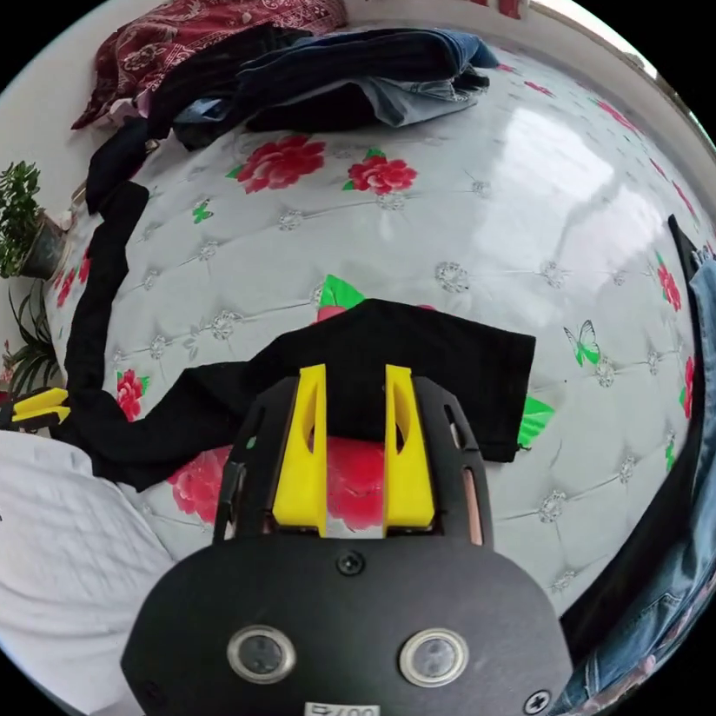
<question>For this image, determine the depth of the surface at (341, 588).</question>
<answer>It's 1.4 inches away.</answer>
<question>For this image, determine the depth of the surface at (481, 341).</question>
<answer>It's 8.4 inches away.</answer>
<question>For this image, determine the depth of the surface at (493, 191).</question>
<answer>It's 10.0 inches away.</answer>
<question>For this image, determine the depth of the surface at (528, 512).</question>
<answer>It's 7.2 inches away.</answer>
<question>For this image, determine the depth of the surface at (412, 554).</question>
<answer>It's 1.7 inches away.</answer>
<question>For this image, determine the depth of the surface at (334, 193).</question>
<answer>It's 11.1 inches away.</answer>
